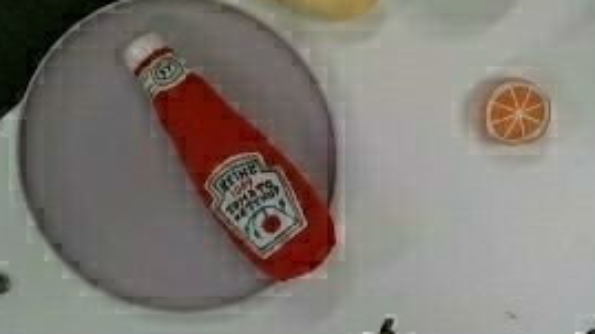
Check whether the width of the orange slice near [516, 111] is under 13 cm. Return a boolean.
true
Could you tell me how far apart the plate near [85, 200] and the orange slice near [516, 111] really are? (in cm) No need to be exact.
about 34 cm
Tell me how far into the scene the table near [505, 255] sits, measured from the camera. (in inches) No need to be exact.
about 22 in
